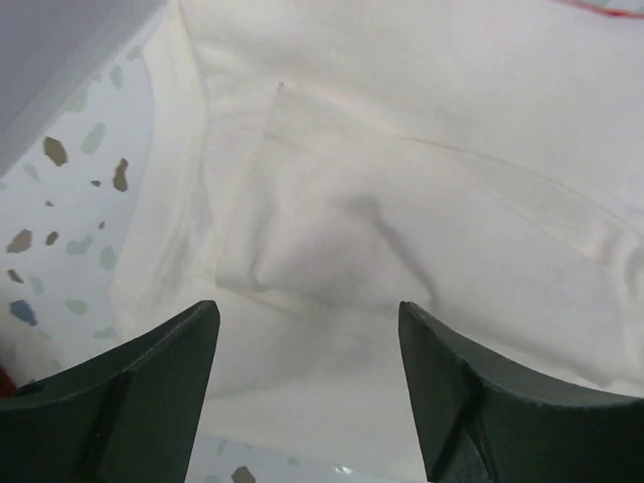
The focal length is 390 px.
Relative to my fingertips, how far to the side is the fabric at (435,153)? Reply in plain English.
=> Something like 6.4 centimeters to the right.
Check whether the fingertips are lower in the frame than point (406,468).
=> No.
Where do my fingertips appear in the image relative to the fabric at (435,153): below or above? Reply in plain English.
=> The fingertips appear below the fabric at (435,153) in the image.
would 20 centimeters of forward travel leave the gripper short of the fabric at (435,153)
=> No.
